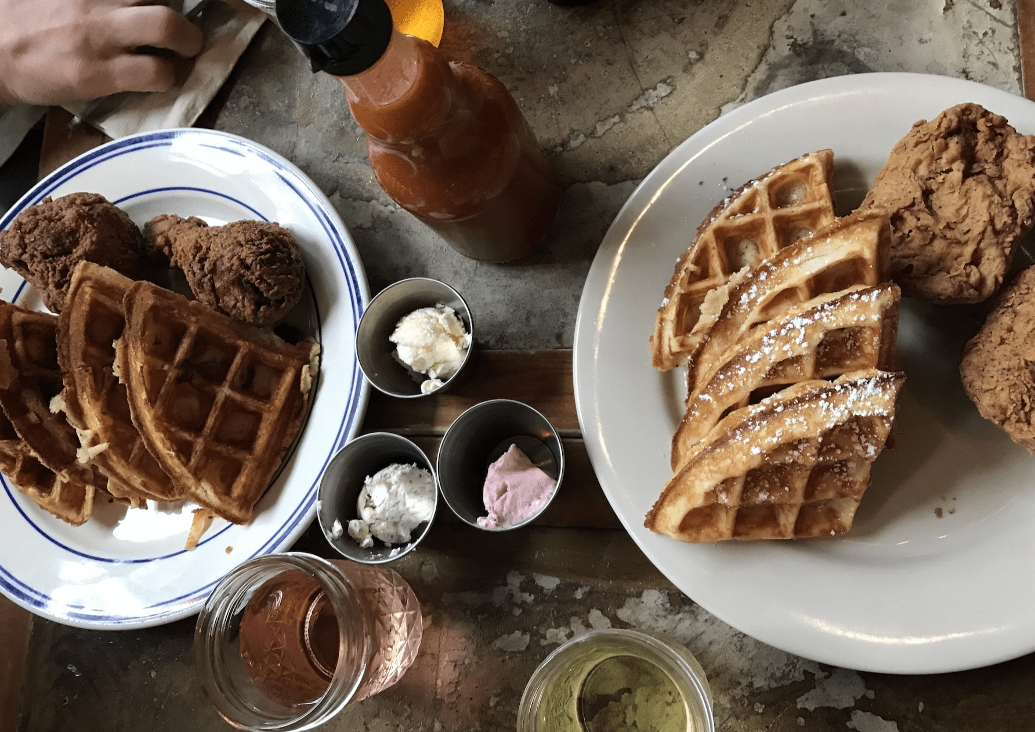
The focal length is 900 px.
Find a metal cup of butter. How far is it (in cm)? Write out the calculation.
Pixel: (488, 448)
Edge pixels: (442, 493), (546, 417)
Size in the image = sqrt((546 - 442)**2 + (493 - 417)**2) = 129 px
True size ~ 6.3 cm
Depth = focal length * true size / size in the image = 900 * 6.3 / 129 = 44.0 cm
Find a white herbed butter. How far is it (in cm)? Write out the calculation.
Pixel: (393, 505)
Edge pixels: (355, 539), (429, 472)
Size in the image = sqrt((429 - 355)**2 + (539 - 472)**2) = 100 px
True size ~ 4.9 cm
Depth = focal length * true size / size in the image = 900 * 4.9 / 100 = 44.1 cm
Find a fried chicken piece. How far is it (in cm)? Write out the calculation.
Pixel: (233, 264)
Edge pixels: (144, 229), (301, 293)
Size in the image = sqrt((301 - 144)**2 + (293 - 229)**2) = 170 px
True size ~ 8.7 cm
Depth = focal length * true size / size in the image = 900 * 8.7 / 170 = 46.1 cm
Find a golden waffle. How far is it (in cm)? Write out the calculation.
Pixel: (782, 464)
Edge pixels: (658, 532), (905, 379)
Size in the image = sqrt((905 - 658)**2 + (532 - 379)**2) = 291 px
True size ~ 12.1 cm
Depth = focal length * true size / size in the image = 900 * 12.1 / 291 = 37.4 cm
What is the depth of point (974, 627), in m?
0.373
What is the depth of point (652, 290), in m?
0.433
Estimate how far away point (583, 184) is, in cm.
48.7
